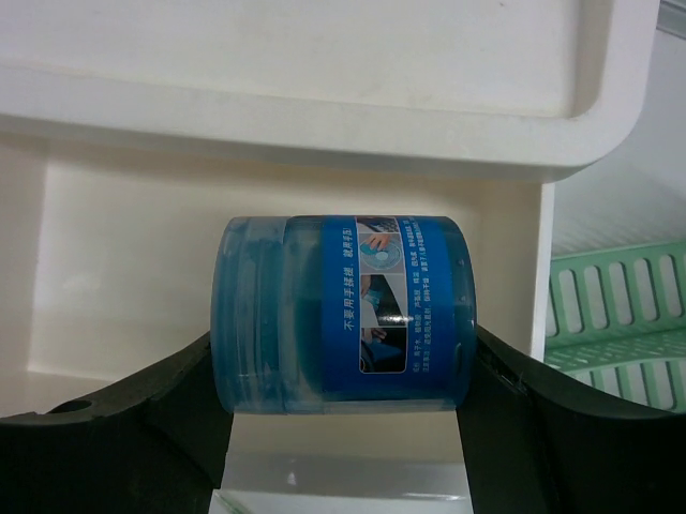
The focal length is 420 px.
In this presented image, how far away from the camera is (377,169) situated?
14.5 centimetres

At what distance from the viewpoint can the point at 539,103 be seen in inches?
5.62

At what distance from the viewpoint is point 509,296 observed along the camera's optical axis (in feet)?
0.576

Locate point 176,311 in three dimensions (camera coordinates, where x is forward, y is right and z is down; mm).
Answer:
(216, -88, 26)

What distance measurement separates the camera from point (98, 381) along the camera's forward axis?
0.710 ft

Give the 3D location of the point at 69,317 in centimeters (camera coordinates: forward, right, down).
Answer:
(21.6, -14.4, 3.0)

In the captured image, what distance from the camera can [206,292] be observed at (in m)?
0.217

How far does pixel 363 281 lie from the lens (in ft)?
0.349

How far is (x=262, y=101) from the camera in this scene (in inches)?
5.19

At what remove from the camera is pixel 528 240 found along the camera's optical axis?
0.162 m

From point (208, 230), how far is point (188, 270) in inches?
0.90

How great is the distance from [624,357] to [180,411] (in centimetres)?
40.4

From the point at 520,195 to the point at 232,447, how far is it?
14.9 centimetres

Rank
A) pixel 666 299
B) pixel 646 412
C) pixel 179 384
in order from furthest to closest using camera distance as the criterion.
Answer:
pixel 666 299
pixel 179 384
pixel 646 412

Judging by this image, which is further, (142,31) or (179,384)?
(142,31)

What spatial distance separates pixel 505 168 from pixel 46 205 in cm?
22.2

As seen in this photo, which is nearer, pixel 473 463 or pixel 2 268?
pixel 473 463

